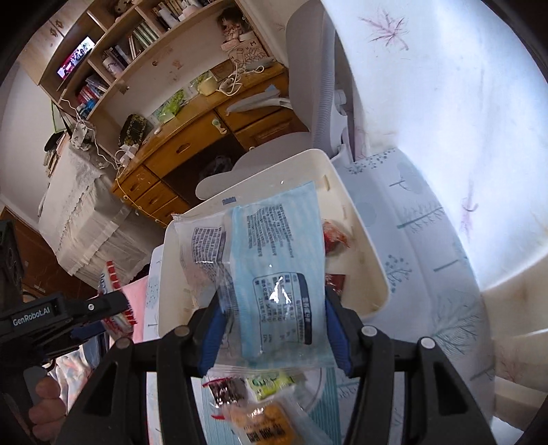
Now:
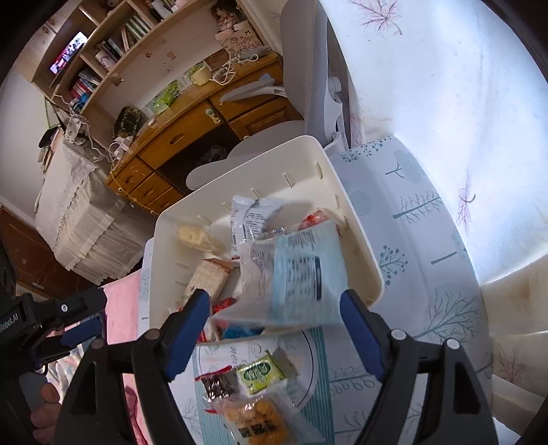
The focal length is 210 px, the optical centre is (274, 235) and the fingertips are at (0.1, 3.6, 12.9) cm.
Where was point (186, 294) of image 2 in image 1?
[194, 302]
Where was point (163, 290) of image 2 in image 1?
[172, 296]
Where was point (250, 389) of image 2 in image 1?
[258, 394]
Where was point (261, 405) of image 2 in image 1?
[269, 410]
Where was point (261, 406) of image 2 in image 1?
[270, 411]
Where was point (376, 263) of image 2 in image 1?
[383, 271]
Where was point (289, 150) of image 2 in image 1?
[297, 162]
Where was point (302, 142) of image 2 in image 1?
[311, 155]
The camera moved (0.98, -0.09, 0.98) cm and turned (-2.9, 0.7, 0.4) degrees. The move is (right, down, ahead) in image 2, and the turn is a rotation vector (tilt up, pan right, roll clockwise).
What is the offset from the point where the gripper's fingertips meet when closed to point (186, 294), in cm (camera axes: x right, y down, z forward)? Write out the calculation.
Same point in image 1: (194, 302)
Lens distortion: small
With the camera's turn undone = (194, 302) rotated by (2.9, -0.7, -0.4) degrees = (193, 291)
Shift in x = 193 - 186 = 7 px, too small to triangulate
Depth by eye ≈ 31.4 cm
Right of the camera ≈ -14.5 cm
Down from the camera ≈ 9.6 cm
From the fingertips = (right, down, depth) - fingertips = (-14.5, 9.6, 31.4) - (0.1, 3.6, 12.9) = (-14.6, 6.0, 18.5) cm
Between the fingers? no
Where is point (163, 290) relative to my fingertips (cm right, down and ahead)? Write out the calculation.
Same point in image 1: (172, 296)
Lens distortion: too large to triangulate
Depth by eye ≈ 30.3 cm
Right of the camera ≈ -18.4 cm
Down from the camera ≈ 9.0 cm
From the fingertips = (right, down, depth) - fingertips = (-18.4, 9.0, 30.3) - (0.1, 3.6, 12.9) = (-18.5, 5.4, 17.4) cm
Between the fingers? no
